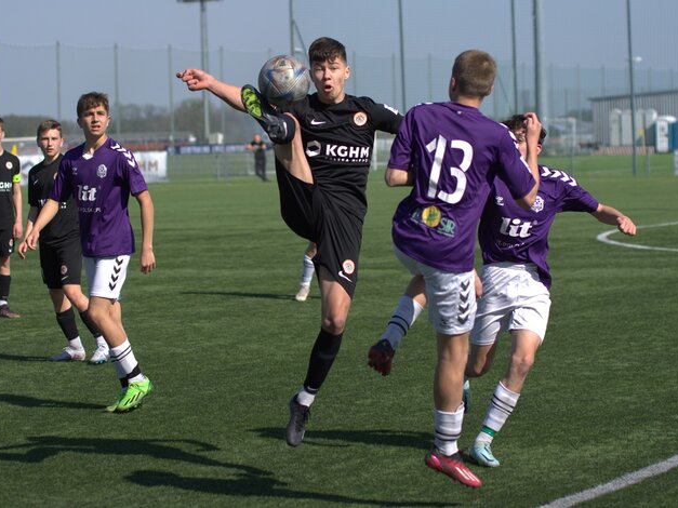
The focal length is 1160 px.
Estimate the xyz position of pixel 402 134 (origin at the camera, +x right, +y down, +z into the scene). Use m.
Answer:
(0.31, -0.59, 5.71)

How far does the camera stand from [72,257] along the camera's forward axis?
9.94 metres

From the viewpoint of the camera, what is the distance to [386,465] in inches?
244

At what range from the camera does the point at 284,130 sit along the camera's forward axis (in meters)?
6.32

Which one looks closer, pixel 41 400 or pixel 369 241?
pixel 41 400

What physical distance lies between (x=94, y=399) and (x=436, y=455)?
11.0 ft

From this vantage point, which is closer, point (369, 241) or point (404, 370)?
point (404, 370)

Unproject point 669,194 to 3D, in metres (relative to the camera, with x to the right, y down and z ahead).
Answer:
(9.49, -1.72, 33.44)

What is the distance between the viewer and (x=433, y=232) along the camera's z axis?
5584 mm

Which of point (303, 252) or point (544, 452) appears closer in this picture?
point (544, 452)

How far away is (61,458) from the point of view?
21.4 feet

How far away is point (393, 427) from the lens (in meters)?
7.05

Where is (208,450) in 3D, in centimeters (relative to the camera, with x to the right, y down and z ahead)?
(-75, 112, 662)

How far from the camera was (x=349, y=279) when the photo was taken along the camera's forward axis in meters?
6.75

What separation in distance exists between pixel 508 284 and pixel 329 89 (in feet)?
5.44

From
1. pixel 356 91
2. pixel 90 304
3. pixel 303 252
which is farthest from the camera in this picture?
pixel 356 91

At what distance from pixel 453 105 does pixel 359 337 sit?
204 inches

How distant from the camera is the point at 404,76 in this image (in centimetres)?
5951

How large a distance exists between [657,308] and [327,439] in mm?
5892

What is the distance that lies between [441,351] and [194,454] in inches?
65.6

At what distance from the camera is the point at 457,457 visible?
18.7 ft

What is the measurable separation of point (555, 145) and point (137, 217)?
45.4m

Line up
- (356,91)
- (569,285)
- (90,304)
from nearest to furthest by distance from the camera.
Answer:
(90,304) → (569,285) → (356,91)
